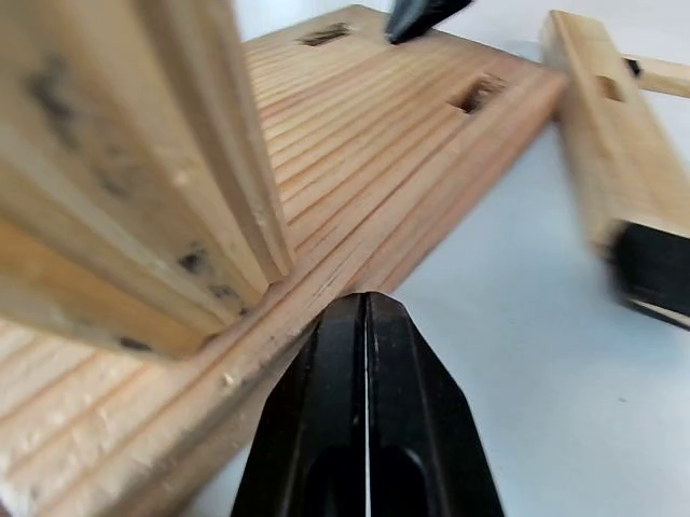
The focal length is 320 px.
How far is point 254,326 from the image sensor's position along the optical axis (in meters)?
0.085

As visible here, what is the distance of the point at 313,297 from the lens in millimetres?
91

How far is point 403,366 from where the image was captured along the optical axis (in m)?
0.064

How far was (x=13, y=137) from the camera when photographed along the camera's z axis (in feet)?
0.116

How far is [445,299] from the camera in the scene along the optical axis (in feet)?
0.393

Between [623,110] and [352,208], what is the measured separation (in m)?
0.147

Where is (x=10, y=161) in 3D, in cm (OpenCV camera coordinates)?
(-3.9, -1.3, 3.6)

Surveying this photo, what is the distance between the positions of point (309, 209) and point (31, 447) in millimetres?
89

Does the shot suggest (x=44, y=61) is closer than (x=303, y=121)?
Yes

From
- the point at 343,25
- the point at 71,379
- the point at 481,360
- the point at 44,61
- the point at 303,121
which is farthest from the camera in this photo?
the point at 343,25

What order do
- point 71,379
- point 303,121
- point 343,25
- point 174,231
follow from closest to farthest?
point 174,231 → point 71,379 → point 303,121 → point 343,25

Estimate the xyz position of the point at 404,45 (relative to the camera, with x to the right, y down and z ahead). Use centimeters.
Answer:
(2.5, -12.4, 17.5)

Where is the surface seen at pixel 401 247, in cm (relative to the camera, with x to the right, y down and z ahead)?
(1.5, -1.1, 11.0)

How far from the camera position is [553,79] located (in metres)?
0.160

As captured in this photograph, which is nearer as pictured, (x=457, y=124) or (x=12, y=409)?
(x=12, y=409)

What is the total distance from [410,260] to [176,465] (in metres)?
0.091

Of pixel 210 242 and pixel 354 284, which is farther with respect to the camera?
pixel 354 284

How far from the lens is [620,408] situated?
9.6 cm

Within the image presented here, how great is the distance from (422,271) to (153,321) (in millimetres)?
92

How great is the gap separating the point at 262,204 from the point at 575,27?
254 mm

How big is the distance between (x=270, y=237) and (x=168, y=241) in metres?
0.022

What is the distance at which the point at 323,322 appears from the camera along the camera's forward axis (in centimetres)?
8.0

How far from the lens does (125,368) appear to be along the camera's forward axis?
7.8 cm
